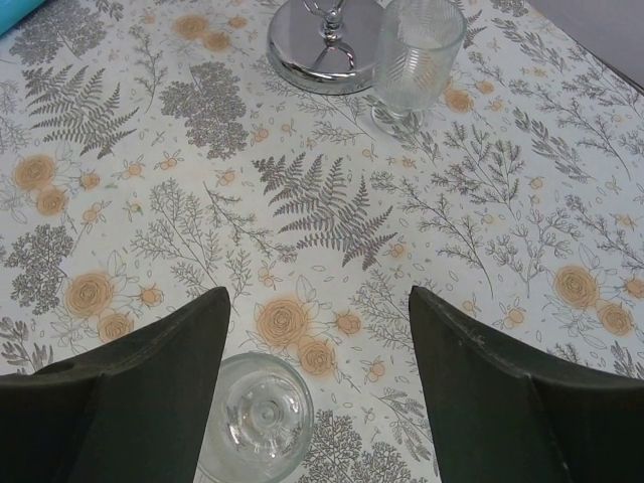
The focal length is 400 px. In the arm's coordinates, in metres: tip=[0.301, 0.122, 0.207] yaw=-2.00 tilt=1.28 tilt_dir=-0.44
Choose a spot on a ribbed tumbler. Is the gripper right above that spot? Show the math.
Ribbed tumbler: pixel (418, 51)
Where the gripper would land: (314, 362)
Error right in the picture: about 0.077 m
Error up in the picture: about 0.218 m
Picture right, in the arm's axes = (cos(yaw), sin(yaw)) = (cos(-2.00), sin(-2.00)) = (-0.416, -0.909)
Picture up, in the arm's axes = (-sin(yaw), cos(yaw)) = (0.909, -0.416)
Move = error right * picture right + error up * picture up = 0.077 * (-0.416, -0.909) + 0.218 * (0.909, -0.416) = (0.166, -0.161) m
Goal = tip + move = (0.301, 0.122) + (0.166, -0.161) = (0.467, -0.039) m
Distance to move = sqrt(0.166^2 + (-0.161)^2) = 0.231 m
Lined up (within 0.02 m)? 0.231 >= 0.02, so no
